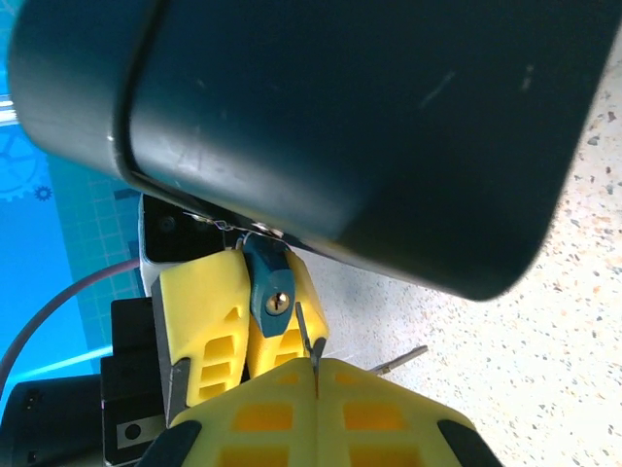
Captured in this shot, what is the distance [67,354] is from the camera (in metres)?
0.692

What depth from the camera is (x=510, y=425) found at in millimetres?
221

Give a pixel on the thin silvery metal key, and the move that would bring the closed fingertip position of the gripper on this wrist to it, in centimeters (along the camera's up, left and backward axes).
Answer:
[301, 319], offset (0.5, 0.5, -4.3)

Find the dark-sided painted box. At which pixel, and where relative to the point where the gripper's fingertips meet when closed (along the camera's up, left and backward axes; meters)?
(340,117), offset (0.050, -0.002, 0.045)

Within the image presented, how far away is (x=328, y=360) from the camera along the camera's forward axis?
3.49 inches

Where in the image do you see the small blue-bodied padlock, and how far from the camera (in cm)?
[263,280], 11.8 cm

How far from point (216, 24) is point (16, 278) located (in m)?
0.849

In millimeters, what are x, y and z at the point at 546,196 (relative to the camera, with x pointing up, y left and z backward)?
(6, -32, -51)

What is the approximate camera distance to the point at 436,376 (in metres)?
0.293

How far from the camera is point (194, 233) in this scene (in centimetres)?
20.6

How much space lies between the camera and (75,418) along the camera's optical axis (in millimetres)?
204

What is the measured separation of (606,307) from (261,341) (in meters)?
0.134

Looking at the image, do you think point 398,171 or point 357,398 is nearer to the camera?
point 398,171

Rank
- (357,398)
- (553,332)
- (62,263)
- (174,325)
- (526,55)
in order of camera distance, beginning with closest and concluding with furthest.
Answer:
(526,55), (357,398), (174,325), (553,332), (62,263)

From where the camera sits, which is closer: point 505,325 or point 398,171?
point 398,171

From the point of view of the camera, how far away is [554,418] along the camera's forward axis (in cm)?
18.7

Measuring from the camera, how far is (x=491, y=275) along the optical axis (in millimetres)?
55

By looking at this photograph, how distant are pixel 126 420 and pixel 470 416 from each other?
218 millimetres

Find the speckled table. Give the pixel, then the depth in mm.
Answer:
[554, 321], 173 mm

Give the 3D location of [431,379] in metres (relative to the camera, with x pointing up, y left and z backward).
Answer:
(-0.113, -0.095, -0.302)

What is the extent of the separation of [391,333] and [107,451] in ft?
0.852
